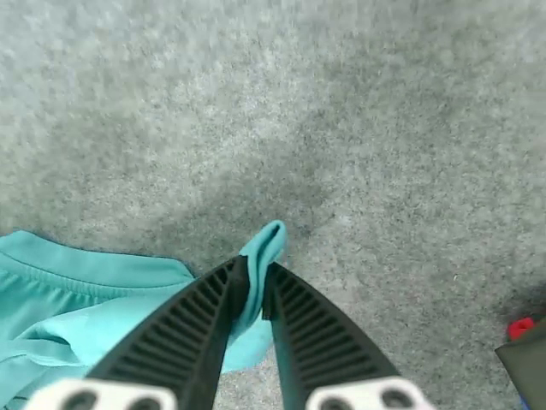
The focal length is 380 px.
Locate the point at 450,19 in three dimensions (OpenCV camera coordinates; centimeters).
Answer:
(10.0, -10.4, 21.5)

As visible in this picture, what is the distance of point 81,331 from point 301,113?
0.17 m

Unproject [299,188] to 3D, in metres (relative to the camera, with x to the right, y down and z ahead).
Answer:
(0.016, -0.010, 0.231)

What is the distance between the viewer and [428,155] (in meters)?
0.22

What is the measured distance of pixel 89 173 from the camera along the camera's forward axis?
24.0 cm

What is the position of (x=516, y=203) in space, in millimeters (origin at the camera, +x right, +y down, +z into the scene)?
(142, -1, 223)

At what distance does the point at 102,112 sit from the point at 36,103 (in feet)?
0.14

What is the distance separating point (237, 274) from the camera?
0.12m

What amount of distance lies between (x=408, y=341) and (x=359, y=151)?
12.1 centimetres

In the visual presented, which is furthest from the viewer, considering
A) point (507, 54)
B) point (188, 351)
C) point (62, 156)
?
point (62, 156)

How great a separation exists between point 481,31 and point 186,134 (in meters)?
0.18

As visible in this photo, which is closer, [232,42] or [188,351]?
[188,351]

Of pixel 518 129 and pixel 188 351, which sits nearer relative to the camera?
pixel 188 351

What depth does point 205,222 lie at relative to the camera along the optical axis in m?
0.24

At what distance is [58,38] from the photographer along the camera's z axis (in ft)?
0.77

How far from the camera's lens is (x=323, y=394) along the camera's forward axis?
75 millimetres

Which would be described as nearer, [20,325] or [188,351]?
[188,351]

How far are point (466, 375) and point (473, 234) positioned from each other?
8.8cm

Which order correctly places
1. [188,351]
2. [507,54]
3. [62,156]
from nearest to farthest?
[188,351] → [507,54] → [62,156]

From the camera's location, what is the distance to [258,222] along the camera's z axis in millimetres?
235

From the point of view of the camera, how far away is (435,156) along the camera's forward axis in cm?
22.4

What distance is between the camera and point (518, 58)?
0.705 ft

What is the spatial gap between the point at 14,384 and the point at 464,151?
11.35 inches
